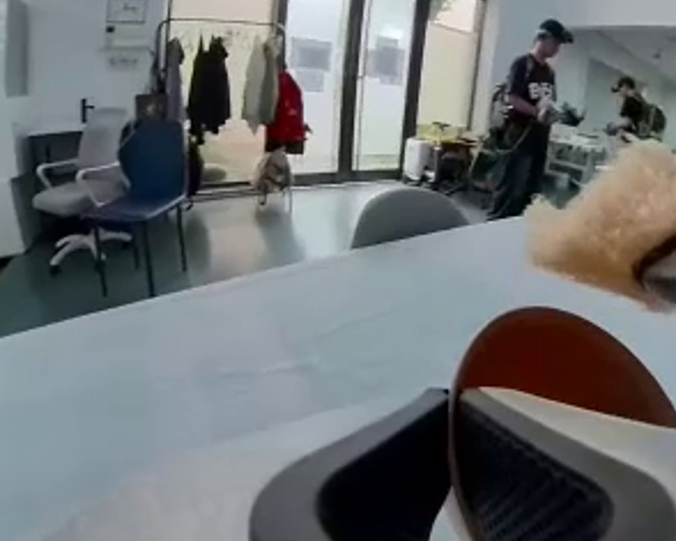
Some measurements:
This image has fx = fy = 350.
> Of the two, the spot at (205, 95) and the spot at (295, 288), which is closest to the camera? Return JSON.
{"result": "spot at (295, 288)"}
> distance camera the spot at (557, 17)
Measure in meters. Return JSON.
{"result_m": 3.38}
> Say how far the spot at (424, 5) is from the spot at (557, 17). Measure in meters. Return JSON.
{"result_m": 2.13}
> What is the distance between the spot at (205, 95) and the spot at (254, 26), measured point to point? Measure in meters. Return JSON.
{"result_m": 0.77}
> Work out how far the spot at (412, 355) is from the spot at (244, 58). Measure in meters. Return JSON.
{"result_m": 3.24}
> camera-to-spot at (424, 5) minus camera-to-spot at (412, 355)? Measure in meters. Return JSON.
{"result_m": 2.87}
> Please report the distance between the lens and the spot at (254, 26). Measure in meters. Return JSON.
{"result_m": 2.68}
